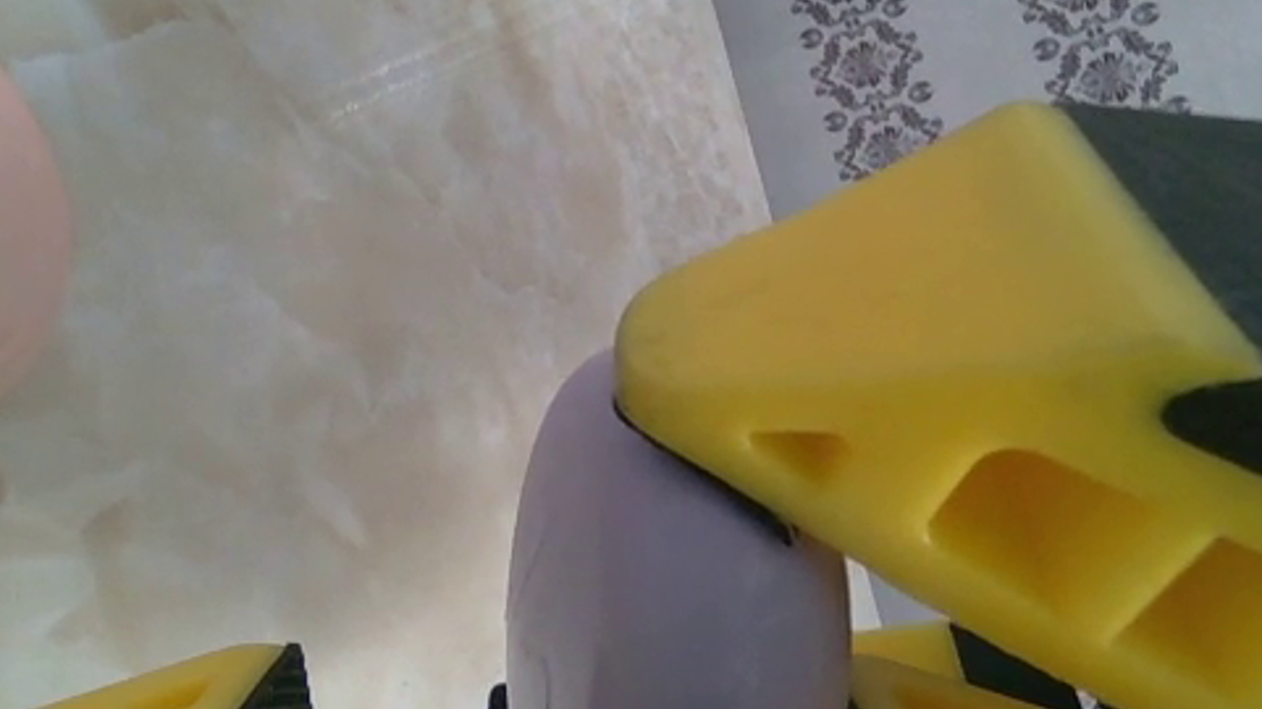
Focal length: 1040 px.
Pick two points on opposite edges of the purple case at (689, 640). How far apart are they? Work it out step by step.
True size ≈ 2.6 cm
Edges: (510, 640), (848, 640)
Size in the image = 848 − 510 = 338 px
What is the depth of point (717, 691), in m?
0.07
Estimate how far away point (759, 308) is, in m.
0.07
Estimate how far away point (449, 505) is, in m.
0.21
